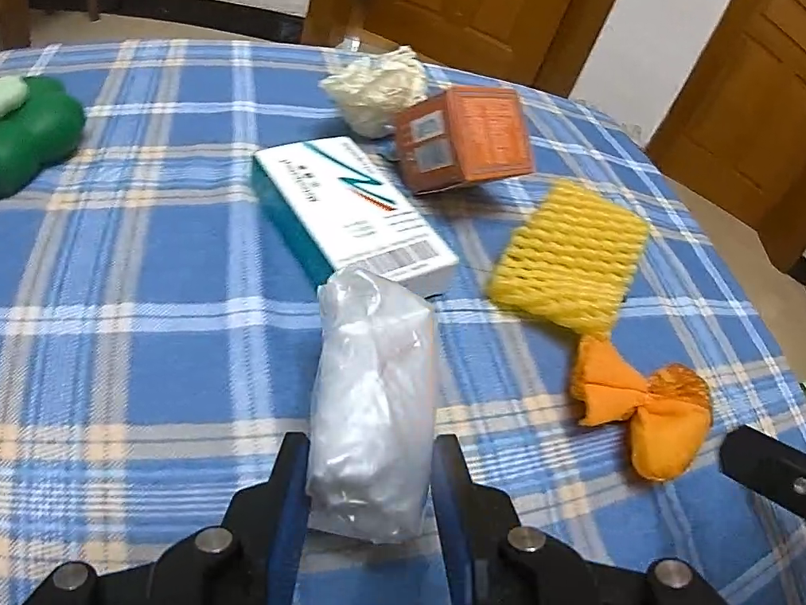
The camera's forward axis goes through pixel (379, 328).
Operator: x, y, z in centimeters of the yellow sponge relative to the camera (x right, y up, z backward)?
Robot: [8.4, 2.4, -20.5]
